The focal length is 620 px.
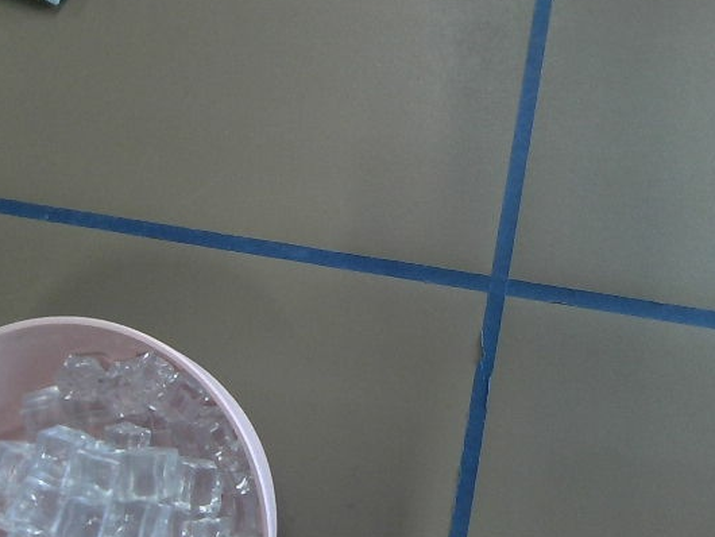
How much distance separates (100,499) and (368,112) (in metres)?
0.262

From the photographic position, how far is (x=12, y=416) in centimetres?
35.3

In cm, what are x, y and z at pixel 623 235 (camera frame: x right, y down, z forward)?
(15.5, -1.9, 35.6)

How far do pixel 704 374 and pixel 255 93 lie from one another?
0.316 m

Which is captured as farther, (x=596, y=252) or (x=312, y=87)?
(x=312, y=87)

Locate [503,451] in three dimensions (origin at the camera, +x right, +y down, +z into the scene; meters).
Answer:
(0.083, 0.103, 0.349)

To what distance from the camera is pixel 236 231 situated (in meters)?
0.391

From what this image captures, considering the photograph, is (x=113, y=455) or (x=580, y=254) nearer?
(x=113, y=455)

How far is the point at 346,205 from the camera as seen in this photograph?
1.255ft

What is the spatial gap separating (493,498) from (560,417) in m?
0.059

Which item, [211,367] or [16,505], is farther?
[211,367]

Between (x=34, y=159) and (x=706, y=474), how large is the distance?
450mm

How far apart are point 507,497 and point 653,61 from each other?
0.270 m

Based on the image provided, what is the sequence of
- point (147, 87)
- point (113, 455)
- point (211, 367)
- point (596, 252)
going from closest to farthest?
1. point (113, 455)
2. point (596, 252)
3. point (211, 367)
4. point (147, 87)

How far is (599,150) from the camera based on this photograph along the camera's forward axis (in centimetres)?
36.5

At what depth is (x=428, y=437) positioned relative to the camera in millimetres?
356

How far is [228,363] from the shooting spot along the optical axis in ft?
1.244

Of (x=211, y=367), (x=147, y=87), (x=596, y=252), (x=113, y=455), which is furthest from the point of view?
(x=147, y=87)

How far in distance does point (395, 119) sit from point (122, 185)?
0.180 m

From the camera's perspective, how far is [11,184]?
1.371ft

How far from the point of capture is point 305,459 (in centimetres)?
36.4

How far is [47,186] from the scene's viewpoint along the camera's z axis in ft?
1.357

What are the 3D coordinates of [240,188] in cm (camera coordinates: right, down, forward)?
(-7.3, -5.0, 39.4)
